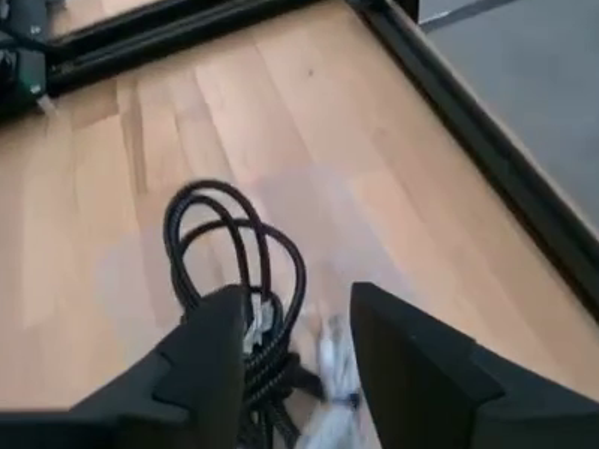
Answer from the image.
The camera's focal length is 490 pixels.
1. How much depth separates the spot at pixel (x=168, y=8) from the spot at pixel (x=598, y=36)?
A) 162.9 cm
B) 106.9 cm
C) 70.2 cm
B
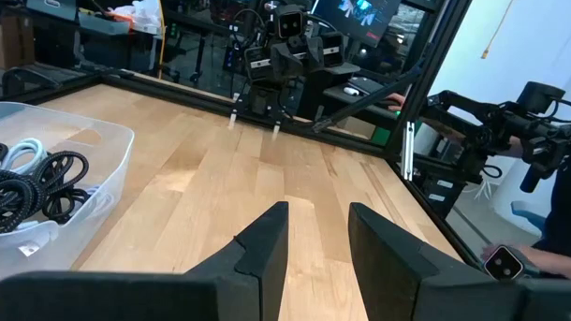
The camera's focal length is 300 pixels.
2. How much depth separates the spot at pixel (x=331, y=167) from the spot at pixel (x=312, y=144)?
A) 7.9 cm
B) 11.3 cm
B
